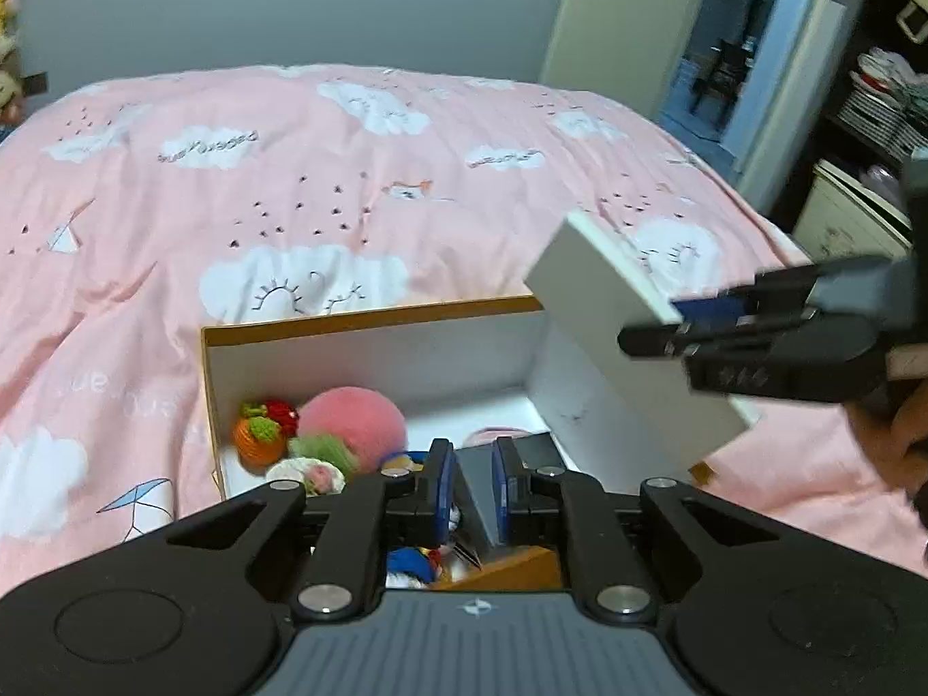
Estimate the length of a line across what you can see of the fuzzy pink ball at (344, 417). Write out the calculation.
Actual size ≈ 7.4 cm
Edge pixels: (313, 398), (400, 450)
Size in the image = √((400 - 313)² + (450 - 398)²) = 101 px
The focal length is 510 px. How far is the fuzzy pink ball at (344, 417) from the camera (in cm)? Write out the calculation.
Distance from the camera = focal length · actual size / size in the image = 510 · 7.4 / 101 = 37.4 cm
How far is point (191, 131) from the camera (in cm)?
67.7
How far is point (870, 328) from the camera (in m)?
0.151
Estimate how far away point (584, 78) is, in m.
2.213
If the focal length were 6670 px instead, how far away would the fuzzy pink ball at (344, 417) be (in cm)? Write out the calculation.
Distance from the camera = focal length · actual size / size in the image = 6670 · 7.4 / 101 = 488.7 cm
